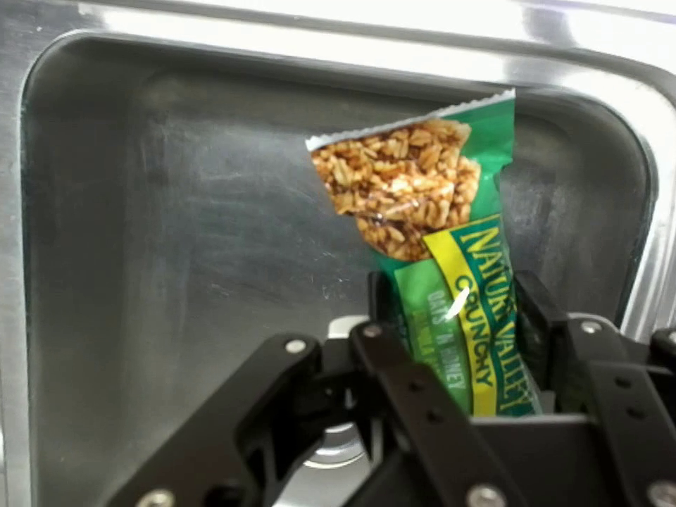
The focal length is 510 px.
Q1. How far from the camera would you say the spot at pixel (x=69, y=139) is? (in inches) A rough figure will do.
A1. ~14 inches

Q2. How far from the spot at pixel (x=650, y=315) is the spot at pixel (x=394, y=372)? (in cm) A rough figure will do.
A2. ~22 centimetres

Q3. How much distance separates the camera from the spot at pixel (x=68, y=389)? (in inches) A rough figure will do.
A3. ~16 inches

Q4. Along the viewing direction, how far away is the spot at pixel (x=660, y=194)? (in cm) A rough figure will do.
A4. ~25 centimetres

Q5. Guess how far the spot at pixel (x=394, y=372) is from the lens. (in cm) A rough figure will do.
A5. ~10 centimetres

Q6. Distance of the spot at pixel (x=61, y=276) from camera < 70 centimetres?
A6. Yes

